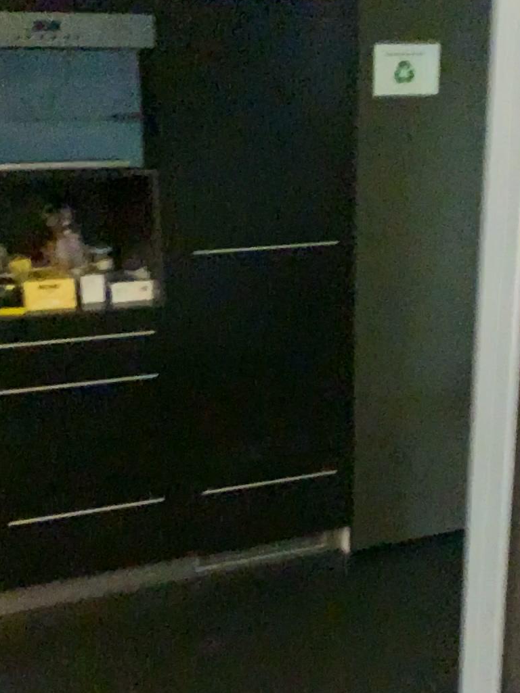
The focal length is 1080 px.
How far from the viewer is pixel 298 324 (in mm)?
3267

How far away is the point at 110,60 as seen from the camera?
2907mm

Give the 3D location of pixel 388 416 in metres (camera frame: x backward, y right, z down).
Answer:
(-3.45, 0.41, 0.22)

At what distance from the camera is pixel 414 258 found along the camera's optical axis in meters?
3.37

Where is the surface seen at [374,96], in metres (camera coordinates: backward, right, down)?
(-3.19, 0.33, -0.72)

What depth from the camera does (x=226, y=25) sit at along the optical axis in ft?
9.80

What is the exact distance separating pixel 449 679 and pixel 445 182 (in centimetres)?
150

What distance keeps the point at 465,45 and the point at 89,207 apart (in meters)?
1.25

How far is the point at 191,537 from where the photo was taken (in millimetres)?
3300

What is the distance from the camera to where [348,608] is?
3.19 m

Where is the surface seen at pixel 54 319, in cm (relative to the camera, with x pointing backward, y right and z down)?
(-300, -56, -7)

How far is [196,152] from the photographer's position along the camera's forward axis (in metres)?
3.04

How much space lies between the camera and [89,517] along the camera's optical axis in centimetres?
316

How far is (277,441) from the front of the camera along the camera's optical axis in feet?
10.9
